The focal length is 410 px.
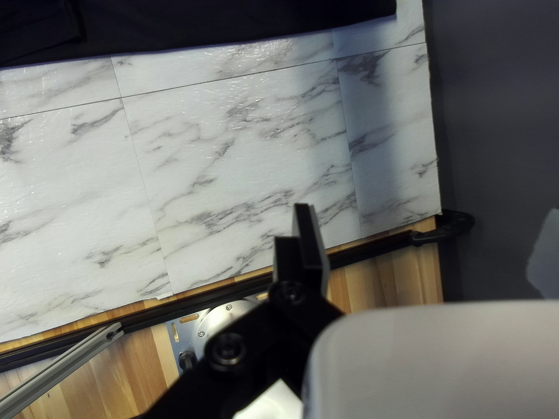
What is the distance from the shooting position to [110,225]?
0.53m

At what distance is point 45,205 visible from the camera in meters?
0.50

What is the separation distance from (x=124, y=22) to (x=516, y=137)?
543 mm

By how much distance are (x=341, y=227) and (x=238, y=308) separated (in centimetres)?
20.4

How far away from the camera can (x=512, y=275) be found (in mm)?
662

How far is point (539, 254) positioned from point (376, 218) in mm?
516

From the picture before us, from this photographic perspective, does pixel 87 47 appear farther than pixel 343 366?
Yes

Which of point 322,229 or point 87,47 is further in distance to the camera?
point 322,229

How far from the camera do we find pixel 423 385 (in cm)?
6.7

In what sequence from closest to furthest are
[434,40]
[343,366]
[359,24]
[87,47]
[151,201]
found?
[343,366] → [87,47] → [151,201] → [359,24] → [434,40]

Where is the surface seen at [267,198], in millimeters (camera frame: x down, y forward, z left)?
(-16, 596, 18)

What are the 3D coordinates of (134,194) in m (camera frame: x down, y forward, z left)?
(-0.020, 0.532, 0.192)

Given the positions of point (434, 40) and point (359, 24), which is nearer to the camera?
point (359, 24)

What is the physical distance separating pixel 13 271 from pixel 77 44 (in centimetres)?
29.3

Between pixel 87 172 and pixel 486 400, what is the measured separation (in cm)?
52.8

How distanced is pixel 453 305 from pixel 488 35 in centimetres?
61.8

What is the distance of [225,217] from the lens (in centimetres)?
58.0

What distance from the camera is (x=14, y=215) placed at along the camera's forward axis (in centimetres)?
48.7

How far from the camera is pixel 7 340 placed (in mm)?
506

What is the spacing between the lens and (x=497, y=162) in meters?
0.63

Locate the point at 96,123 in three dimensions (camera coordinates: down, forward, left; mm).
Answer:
(-109, 502, 230)

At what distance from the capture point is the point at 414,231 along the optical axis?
692 millimetres

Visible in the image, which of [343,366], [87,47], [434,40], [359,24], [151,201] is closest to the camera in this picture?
[343,366]
